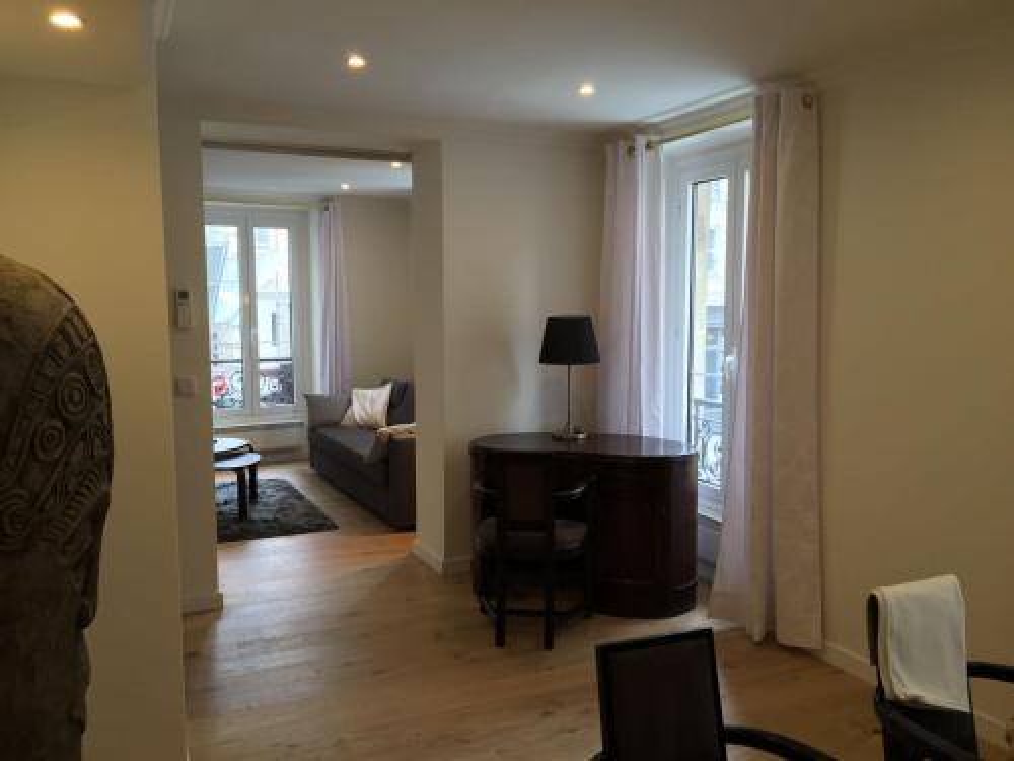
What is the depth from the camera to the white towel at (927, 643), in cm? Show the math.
Opposite edges: (935, 576), (947, 710)
True span across the view ~ 32.8 cm
Span in pixels = sqrt((947 - 935)**2 + (710 - 576)**2) = 135 px
Focal length ~ 830 px
Distance from the camera = focal length * true span / span in pixels = 830 * 32.8 / 135 = 201.7 cm
